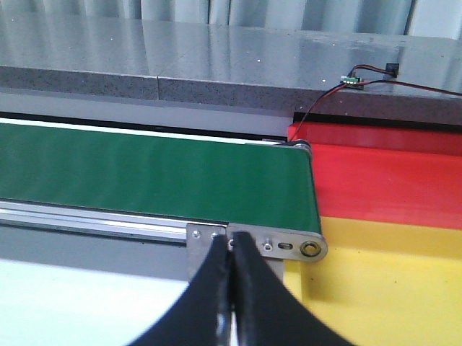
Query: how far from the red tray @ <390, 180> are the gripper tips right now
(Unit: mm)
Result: approximately 431 mm
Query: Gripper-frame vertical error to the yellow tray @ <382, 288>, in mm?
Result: 147 mm down
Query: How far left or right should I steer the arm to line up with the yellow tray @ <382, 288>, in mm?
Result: 134 mm to the right
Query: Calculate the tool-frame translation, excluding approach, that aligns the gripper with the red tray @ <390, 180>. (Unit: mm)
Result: 215 mm to the right; 121 mm down
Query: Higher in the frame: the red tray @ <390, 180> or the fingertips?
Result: the red tray @ <390, 180>
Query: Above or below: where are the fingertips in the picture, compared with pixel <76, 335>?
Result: above
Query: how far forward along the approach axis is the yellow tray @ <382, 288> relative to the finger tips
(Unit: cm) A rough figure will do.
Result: approximately 17 cm
